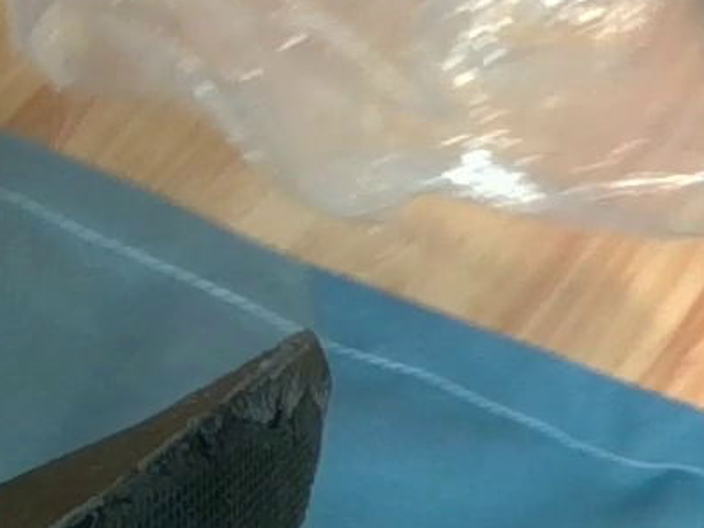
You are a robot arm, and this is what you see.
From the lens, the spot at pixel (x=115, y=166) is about 325 mm away.
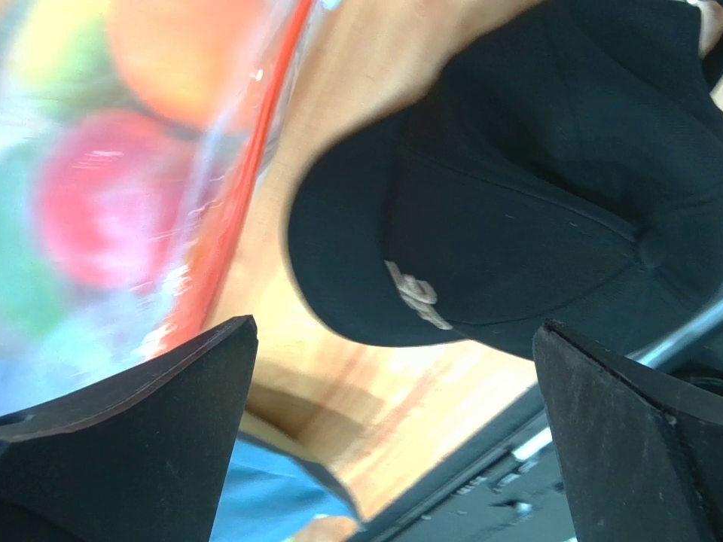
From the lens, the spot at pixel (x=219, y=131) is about 320 mm away.
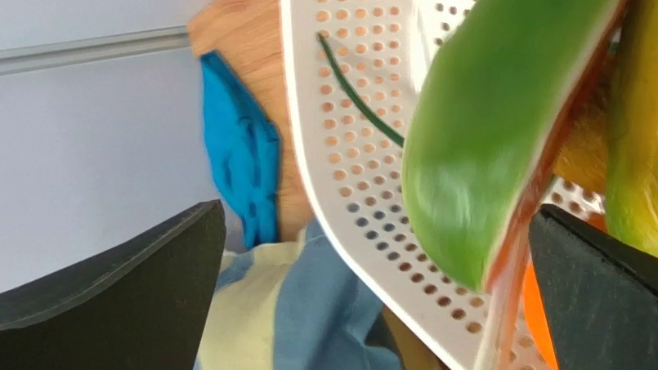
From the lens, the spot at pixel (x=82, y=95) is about 836 mm away.
